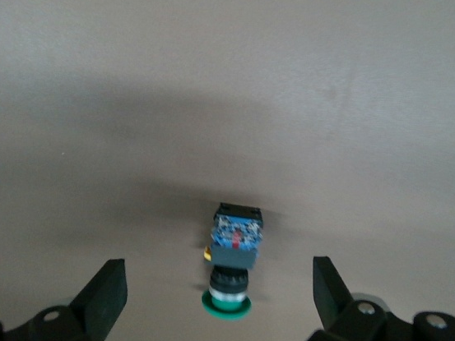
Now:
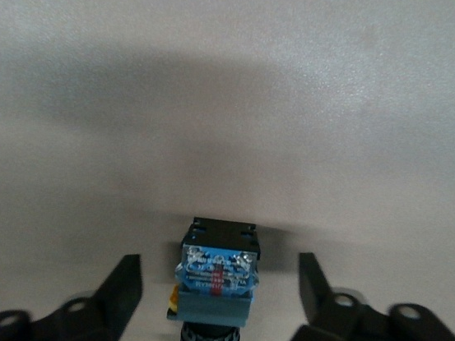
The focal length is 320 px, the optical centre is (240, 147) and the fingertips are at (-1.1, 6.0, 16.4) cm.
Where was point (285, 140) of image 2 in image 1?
[276, 153]
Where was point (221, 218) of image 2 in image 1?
[237, 203]
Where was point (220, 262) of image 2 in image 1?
[239, 226]
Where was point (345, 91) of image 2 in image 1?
[317, 125]
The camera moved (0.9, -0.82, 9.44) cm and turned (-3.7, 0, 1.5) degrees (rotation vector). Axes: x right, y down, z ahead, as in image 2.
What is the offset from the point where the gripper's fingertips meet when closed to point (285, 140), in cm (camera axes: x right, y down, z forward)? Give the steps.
In image 1: (276, 153)
Lens distortion: small
Without the rotation = (276, 153) rotated by (3.7, 0, -1.5) degrees = (276, 131)
Parallax in x = 276 - 285 = -9 px, too small to triangulate
Estimated depth: about 15.3 cm
Right of the camera = (x - centre x) * depth / focal length = (285 - 240) * 15.3 / 320 = 2.2 cm
Down from the camera = (y - centre y) * depth / focal length = (140 - 147) * 15.3 / 320 = -0.3 cm
Offset = (right, down, depth) - fingertips = (2.2, -0.3, 15.3) - (-1.1, 6.0, 16.4) = (3.3, -6.3, -1.1) cm
Between the fingers? no
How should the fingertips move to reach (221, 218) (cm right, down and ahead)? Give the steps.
In image 1: (237, 203)
Lens distortion: small
Without the rotation = (237, 203) rotated by (3.7, 0, -1.5) degrees = (238, 182)
Parallax in y = 182 - 218 = -36 px
Pixels from centre = 182 - 147 = 35 px
Depth = (focal length * move down - pixels from centre * move ahead) / parallax = (320 * (-0.82) - 35 * 9.44) / (-36) = (-262.4 - 330.4) / (-36) = -592.8 / (-36) = 16.5 cm
Right of the camera = (x - centre x) * depth / focal length = (221 - 240) * 16.5 / 320 = -1.0 cm
Down from the camera = (y - centre y) * depth / focal length = (218 - 147) * 16.5 / 320 = 3.7 cm
Offset = (right, down, depth) - fingertips = (-1.0, 3.7, 16.5) - (-1.1, 6.0, 16.4) = (0.1, -2.3, 0.1) cm
Between the fingers? no
